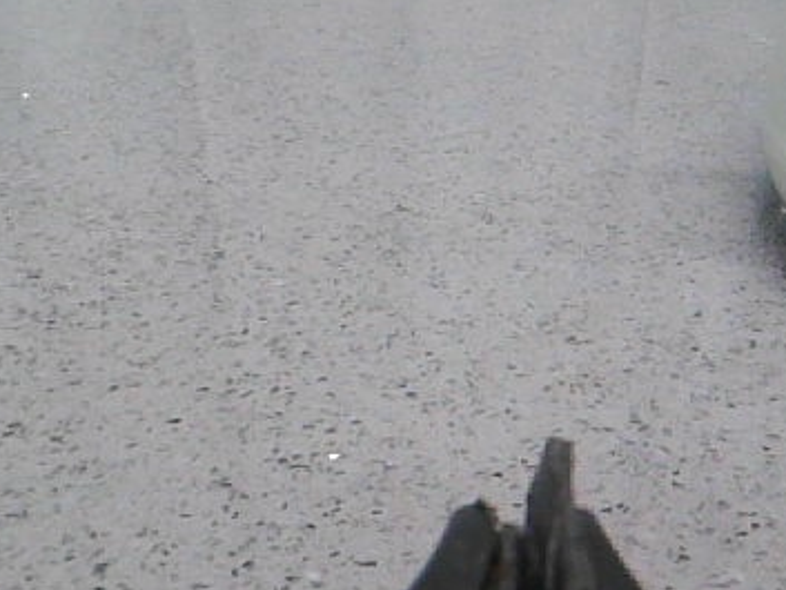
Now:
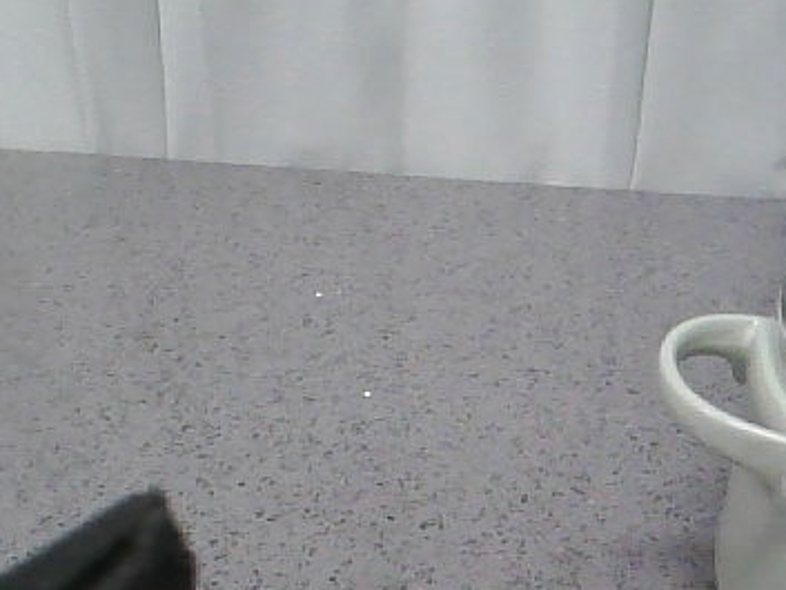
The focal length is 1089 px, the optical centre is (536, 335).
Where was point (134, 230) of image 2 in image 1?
out of view
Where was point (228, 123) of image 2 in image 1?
out of view
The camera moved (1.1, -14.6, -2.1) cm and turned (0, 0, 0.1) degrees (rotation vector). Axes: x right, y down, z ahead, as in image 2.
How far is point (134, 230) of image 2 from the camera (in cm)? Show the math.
Same point in image 1: out of view, so can't triangulate
Depth ≈ 65.9 cm
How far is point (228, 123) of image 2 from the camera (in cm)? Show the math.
Same point in image 1: out of view, so can't triangulate
Depth ≈ 74.5 cm
